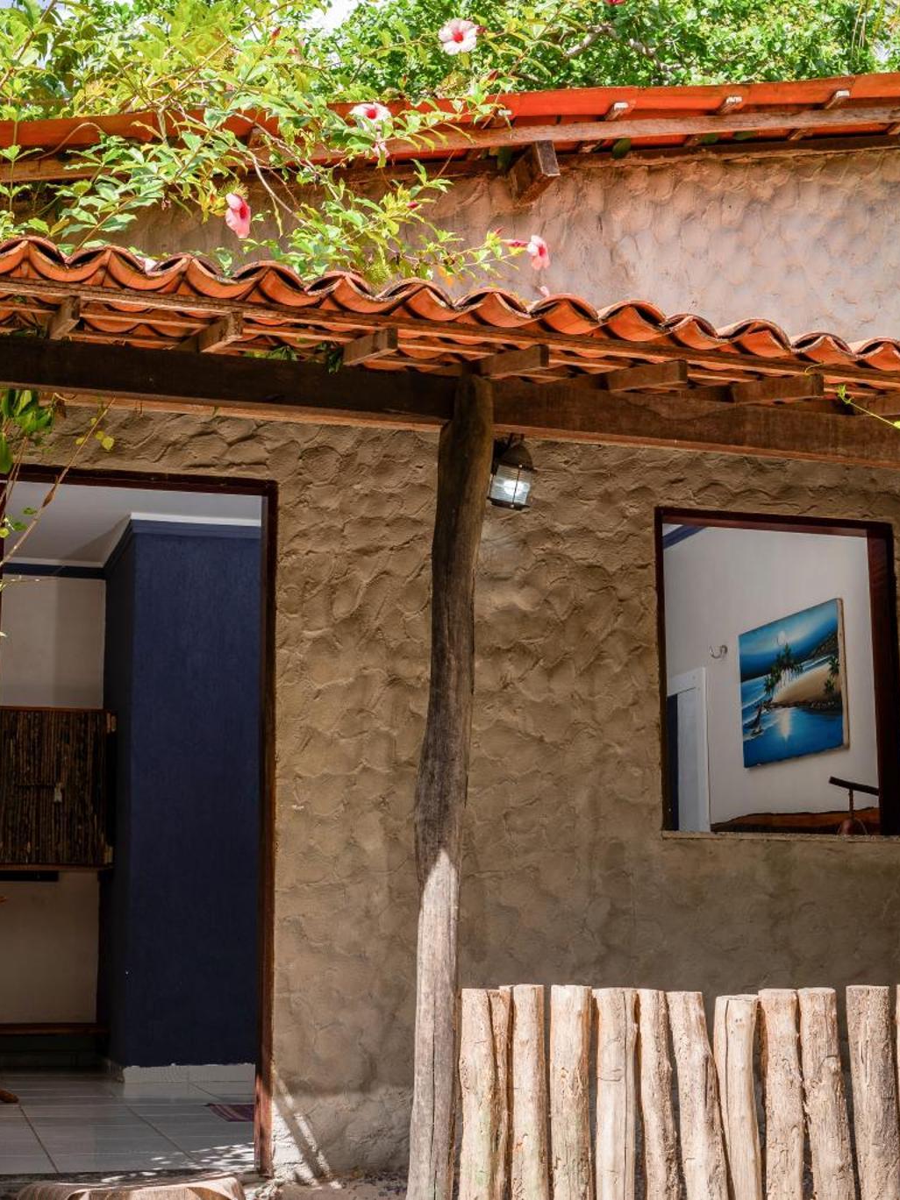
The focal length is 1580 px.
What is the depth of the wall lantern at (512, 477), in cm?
598.4
